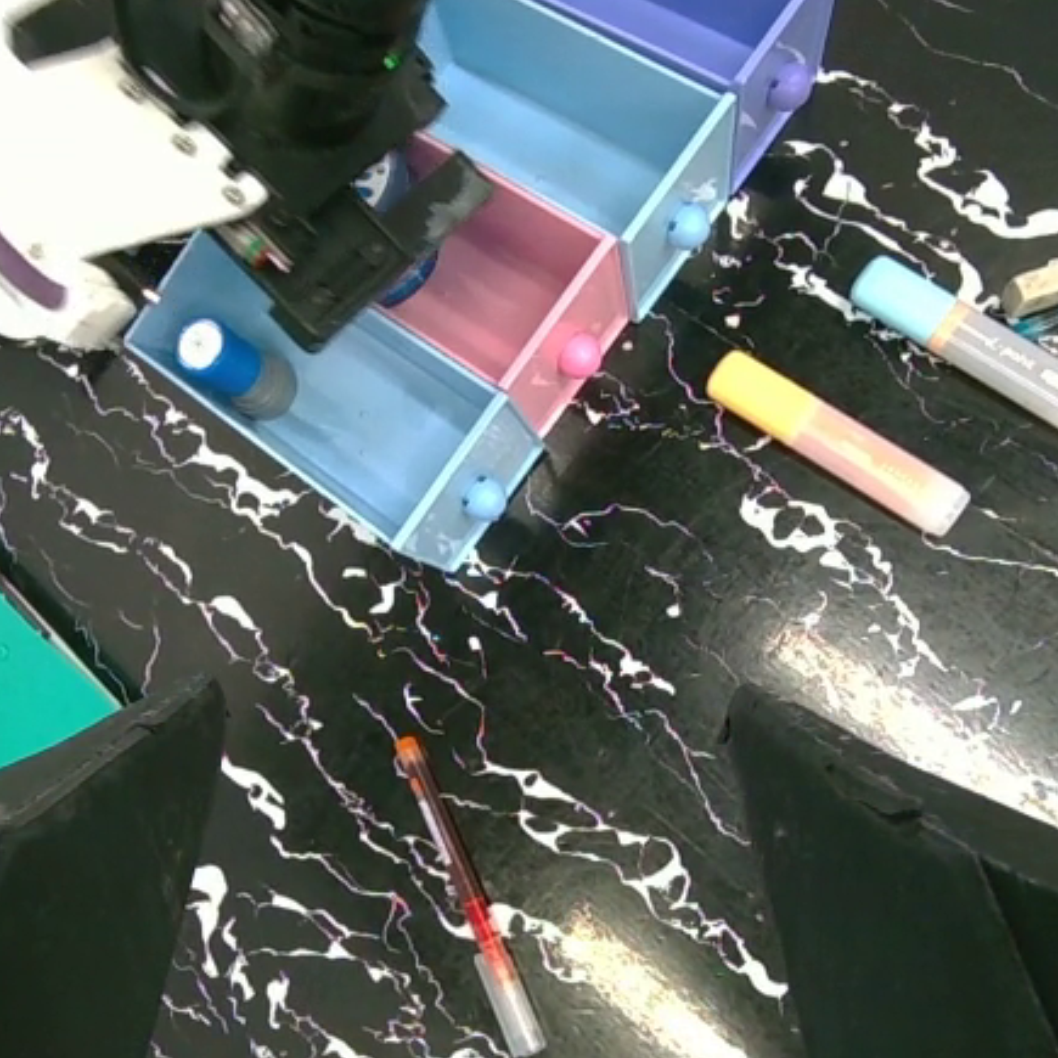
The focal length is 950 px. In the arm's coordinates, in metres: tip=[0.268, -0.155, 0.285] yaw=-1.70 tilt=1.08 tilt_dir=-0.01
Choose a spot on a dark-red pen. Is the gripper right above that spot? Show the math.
Dark-red pen: at (463, 896)
Where the gripper would land: (616, 752)
Gap right in the image ≈ -0.067 m
Gap up in the image ≈ -0.061 m
Image right, in the arm's axes = (cos(yaw), sin(yaw)) = (cos(-1.70), sin(-1.70)) = (-0.129, -0.992)
Image up, in the arm's axes = (-sin(yaw), cos(yaw)) = (0.992, -0.129)
Move = gap right × image right + gap up × image up = -0.067 × (-0.129, -0.992) + (-0.061) × (0.992, -0.129) = (-0.052, 0.074) m
New position = tip + move = (0.268, -0.155) + (-0.052, 0.074) = (0.216, -0.081) m
Distance to move = √((-0.052)² + 0.074²) = 0.090 m
Lined up (within 0.02 m)? 0.090 ≥ 0.02, so no
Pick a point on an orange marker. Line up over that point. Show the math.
Orange marker: at (837, 441)
Where the gripper would land: (616, 752)
Gap right in the image ≈ 0.096 m
Gap up in the image ≈ 0.128 m
Image right, in the arm's axes = (cos(yaw), sin(yaw)) = (cos(-1.70), sin(-1.70)) = (-0.129, -0.992)
Image up, in the arm's axes = (-sin(yaw), cos(yaw)) = (0.992, -0.129)
Move = gap right × image right + gap up × image up = 0.096 × (-0.129, -0.992) + 0.128 × (0.992, -0.129) = (0.115, -0.112) m
New position = tip + move = (0.268, -0.155) + (0.115, -0.112) = (0.383, -0.267) m
Distance to move = √(0.115² + (-0.112)²) = 0.161 m
Lined up before moving (within 0.02 m)? 0.161 ≥ 0.02, so no
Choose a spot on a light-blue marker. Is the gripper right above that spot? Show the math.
Light-blue marker: at (983, 351)
Where the gripper would land: (616, 752)
Gap right in the image ≈ 0.157 m
Gap up in the image ≈ 0.164 m
Image right, in the arm's axes = (cos(yaw), sin(yaw)) = (cos(-1.70), sin(-1.70)) = (-0.129, -0.992)
Image up, in the arm's axes = (-sin(yaw), cos(yaw)) = (0.992, -0.129)
Move = gap right × image right + gap up × image up = 0.157 × (-0.129, -0.992) + 0.164 × (0.992, -0.129) = (0.142, -0.177) m
New position = tip + move = (0.268, -0.155) + (0.142, -0.177) = (0.410, -0.332) m
Distance to move = √(0.142² + (-0.177)²) = 0.227 m
Lined up (within 0.02 m)? 0.227 ≥ 0.02, so no
